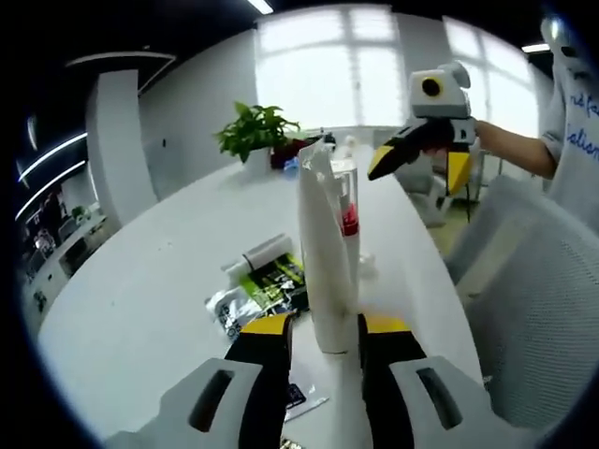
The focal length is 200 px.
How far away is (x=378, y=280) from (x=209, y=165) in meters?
2.693

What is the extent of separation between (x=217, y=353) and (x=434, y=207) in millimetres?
1471

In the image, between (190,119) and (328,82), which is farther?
(190,119)

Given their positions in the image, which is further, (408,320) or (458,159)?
(408,320)

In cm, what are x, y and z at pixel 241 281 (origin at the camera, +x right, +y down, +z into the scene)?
(-11.6, 7.5, 27.3)

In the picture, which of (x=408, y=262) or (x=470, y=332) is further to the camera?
(x=408, y=262)

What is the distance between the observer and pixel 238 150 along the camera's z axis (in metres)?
0.769

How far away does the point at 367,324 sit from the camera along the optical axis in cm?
8.9

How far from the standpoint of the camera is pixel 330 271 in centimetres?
9.3

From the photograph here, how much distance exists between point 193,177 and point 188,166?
0.183 meters

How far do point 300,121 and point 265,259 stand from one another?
2120 millimetres

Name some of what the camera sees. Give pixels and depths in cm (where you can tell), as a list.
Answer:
- clear pump bottle [347,202]
- small white tube [265,253]: 29.5 cm
- white table [131,310]
- grey chair [533,298]
- potted plant [255,131]: 72.8 cm
- tall white tube [322,248]: 8.6 cm

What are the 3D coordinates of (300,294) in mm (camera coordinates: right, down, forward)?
(-23, 81, 245)

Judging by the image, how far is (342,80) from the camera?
5.619 ft

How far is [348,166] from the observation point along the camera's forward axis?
5.19 inches

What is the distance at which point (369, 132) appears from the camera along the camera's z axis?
192.5 cm

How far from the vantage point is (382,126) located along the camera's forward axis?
1930 mm

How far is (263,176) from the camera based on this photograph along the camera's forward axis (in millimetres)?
870
